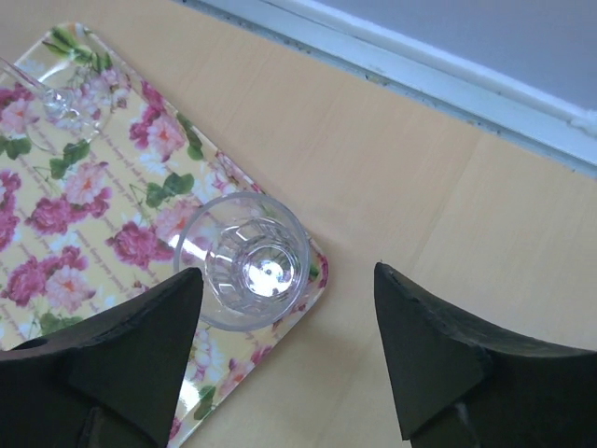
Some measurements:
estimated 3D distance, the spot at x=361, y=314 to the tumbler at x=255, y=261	7.4 cm
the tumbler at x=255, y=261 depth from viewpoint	23.8 cm
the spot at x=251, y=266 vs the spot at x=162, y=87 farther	The spot at x=162, y=87
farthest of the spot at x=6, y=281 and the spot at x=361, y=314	The spot at x=6, y=281
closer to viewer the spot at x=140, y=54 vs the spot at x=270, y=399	The spot at x=270, y=399
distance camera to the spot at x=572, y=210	22.2 cm
